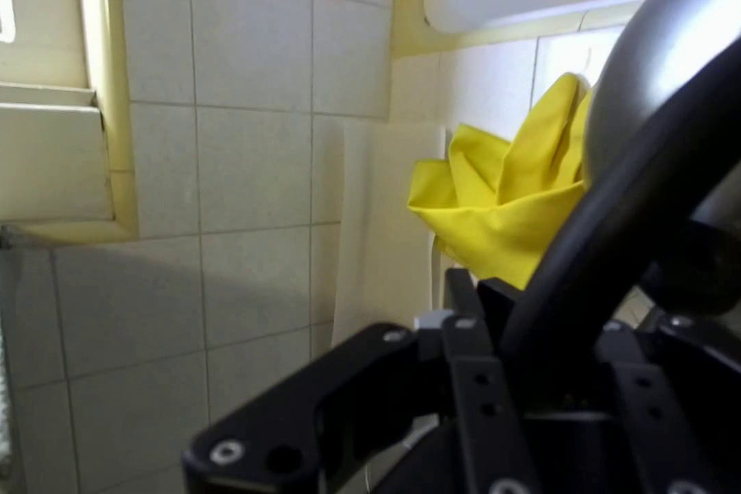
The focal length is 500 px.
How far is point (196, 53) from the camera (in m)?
0.41
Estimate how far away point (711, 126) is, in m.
0.09
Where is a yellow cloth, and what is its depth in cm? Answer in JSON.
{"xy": [483, 180], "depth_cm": 42.6}
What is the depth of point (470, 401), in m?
0.09
